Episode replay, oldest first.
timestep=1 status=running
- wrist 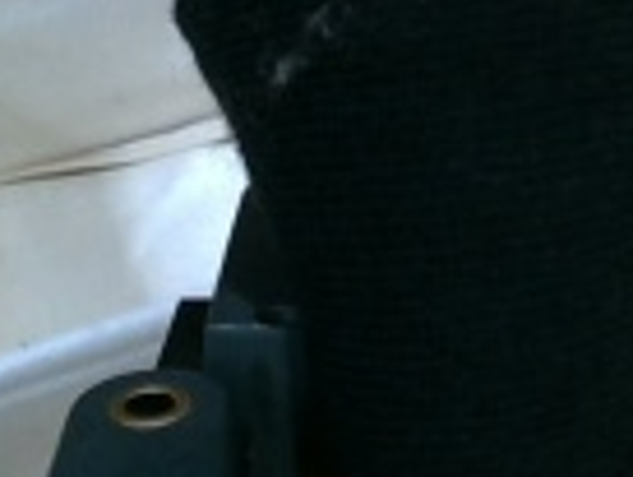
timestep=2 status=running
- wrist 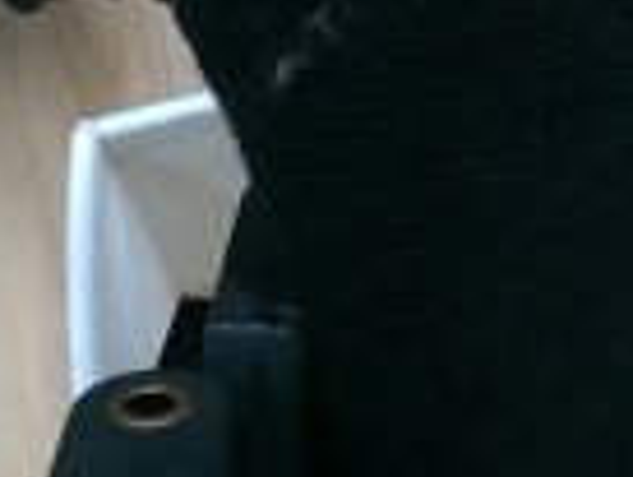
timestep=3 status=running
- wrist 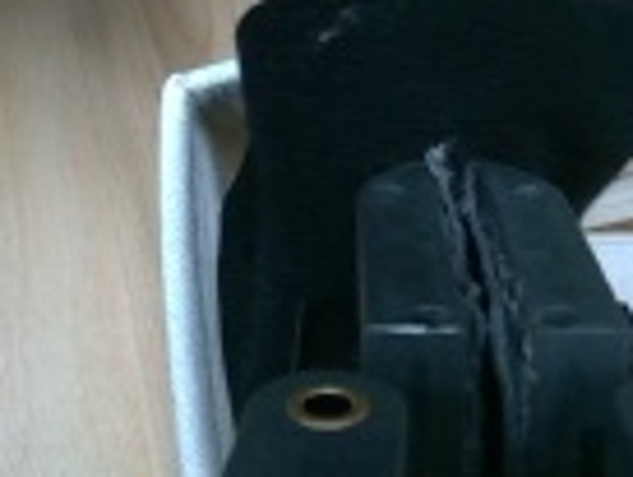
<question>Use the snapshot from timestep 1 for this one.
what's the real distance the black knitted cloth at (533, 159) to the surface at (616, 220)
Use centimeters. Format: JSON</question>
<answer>{"estimate_cm": 0.8}</answer>
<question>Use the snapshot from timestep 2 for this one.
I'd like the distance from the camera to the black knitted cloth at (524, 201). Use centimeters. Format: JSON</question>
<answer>{"estimate_cm": 6.8}</answer>
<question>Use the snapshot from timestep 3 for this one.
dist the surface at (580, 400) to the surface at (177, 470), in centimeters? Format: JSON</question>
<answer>{"estimate_cm": 18.6}</answer>
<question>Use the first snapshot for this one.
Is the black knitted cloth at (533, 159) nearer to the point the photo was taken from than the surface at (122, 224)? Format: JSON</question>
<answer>{"estimate": true}</answer>
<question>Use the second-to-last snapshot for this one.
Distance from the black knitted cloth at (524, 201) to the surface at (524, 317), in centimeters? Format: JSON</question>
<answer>{"estimate_cm": 0.9}</answer>
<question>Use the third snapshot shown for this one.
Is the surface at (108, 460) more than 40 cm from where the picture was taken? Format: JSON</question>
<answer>{"estimate": false}</answer>
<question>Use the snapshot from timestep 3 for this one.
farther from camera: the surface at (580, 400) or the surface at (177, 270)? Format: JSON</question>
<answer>{"estimate": "surface at (177, 270)"}</answer>
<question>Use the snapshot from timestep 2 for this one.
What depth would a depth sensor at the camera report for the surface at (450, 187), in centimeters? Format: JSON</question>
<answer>{"estimate_cm": 6.8}</answer>
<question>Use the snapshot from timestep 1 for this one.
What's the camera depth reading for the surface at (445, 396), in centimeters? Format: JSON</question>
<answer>{"estimate_cm": 7.4}</answer>
